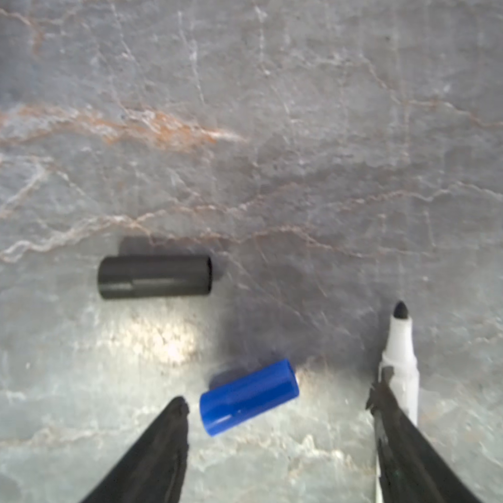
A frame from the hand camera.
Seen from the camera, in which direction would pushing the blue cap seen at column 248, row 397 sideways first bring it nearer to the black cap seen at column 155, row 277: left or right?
left

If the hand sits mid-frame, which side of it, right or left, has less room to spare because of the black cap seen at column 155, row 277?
left

